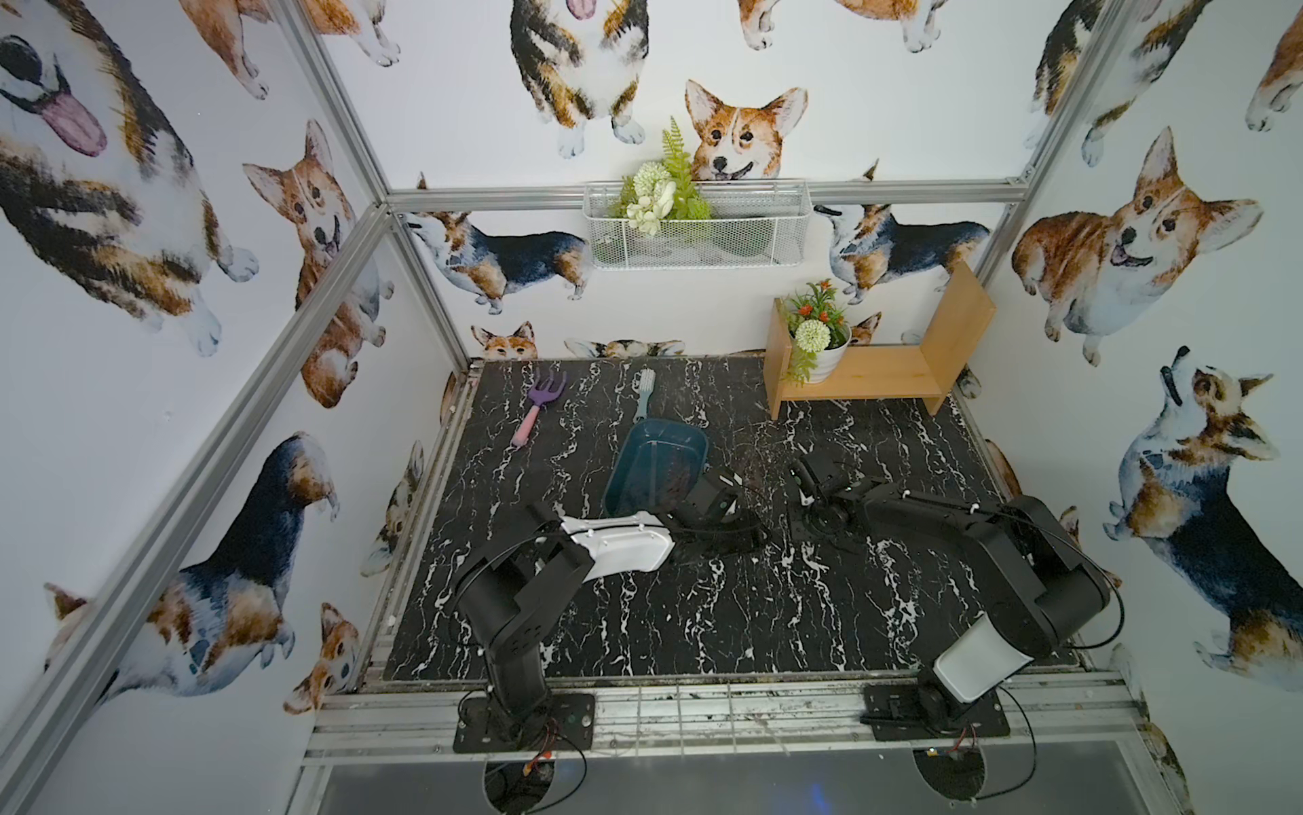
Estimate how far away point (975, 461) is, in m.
1.054
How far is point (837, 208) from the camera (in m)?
1.000
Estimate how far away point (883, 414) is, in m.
1.133
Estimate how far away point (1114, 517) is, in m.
0.798
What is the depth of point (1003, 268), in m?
1.049
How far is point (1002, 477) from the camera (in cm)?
107.7
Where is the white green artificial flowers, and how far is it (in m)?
(653, 191), 0.813 m
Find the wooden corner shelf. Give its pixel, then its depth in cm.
(927, 371), 112.1 cm
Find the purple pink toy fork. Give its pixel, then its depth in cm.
(542, 393), 117.7 cm
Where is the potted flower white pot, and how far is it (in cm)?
(819, 330), 95.4 cm
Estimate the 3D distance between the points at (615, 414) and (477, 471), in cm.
30.7
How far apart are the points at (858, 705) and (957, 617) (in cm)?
23.0
